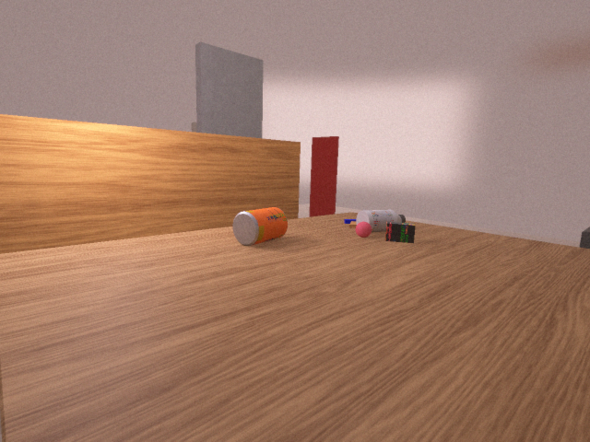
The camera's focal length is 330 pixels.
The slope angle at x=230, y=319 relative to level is 0 degrees.
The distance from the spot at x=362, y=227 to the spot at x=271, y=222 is 23.3 centimeters.
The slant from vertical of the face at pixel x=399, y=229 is 1 degree.
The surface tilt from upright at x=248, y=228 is 0 degrees.
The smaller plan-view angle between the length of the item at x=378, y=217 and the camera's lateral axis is 23 degrees.
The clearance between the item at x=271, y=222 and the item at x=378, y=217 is 22.4 centimeters.
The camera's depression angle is 10 degrees.
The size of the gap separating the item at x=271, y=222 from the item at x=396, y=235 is 23.5 centimeters.
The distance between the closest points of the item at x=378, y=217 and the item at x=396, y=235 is 5.1 centimeters.
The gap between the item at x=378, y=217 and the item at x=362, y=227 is 1.9 centimeters.
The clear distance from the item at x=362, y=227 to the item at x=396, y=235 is 3.3 centimeters.
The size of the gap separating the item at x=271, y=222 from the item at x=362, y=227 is 17.6 centimeters.
